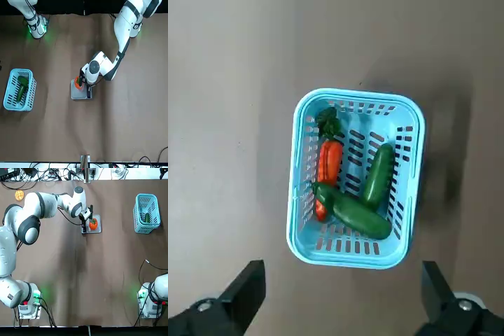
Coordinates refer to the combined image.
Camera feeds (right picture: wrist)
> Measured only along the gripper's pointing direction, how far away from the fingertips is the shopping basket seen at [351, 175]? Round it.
41 centimetres.
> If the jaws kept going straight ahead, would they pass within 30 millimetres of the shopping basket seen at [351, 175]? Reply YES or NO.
YES.
